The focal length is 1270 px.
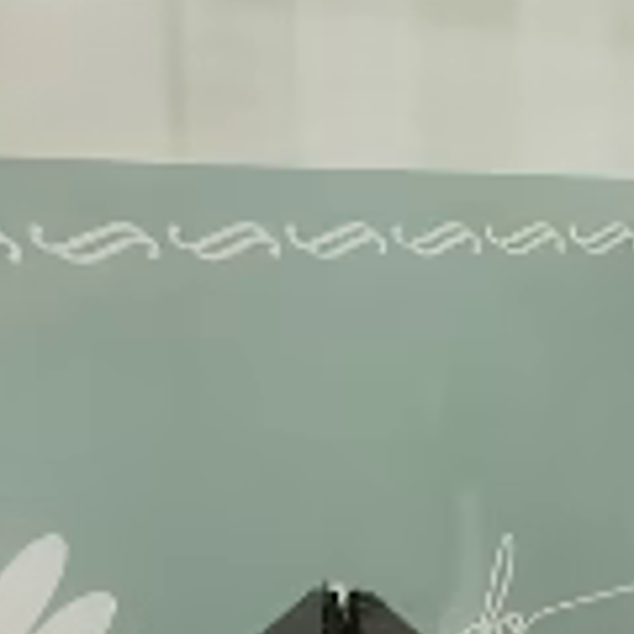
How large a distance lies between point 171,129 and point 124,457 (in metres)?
0.079

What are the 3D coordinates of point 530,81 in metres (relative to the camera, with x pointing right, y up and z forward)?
(0.063, 0.069, 0.380)

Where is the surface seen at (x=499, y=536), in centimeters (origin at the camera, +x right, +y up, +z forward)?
(5.4, -6.5, 37.0)

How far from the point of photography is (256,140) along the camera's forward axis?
1.057 ft

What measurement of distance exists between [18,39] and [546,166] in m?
0.166

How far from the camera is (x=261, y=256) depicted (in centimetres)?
32.3

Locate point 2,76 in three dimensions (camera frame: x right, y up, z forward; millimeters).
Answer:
(-68, 52, 284)

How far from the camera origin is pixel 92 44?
0.297 meters

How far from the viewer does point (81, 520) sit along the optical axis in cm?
29.2

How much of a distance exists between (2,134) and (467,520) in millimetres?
168

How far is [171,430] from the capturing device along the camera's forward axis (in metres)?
0.306

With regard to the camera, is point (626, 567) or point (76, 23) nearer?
point (76, 23)

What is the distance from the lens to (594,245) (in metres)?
0.396

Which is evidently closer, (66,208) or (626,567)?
(66,208)

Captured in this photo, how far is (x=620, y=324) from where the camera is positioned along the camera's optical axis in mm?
403

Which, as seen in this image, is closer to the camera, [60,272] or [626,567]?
[60,272]

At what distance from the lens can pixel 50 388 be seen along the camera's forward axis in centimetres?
28.9

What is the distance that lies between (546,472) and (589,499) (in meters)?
0.022

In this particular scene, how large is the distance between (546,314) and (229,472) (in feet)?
0.394

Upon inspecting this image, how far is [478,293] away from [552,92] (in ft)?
0.220

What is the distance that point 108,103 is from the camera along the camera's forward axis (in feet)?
0.981
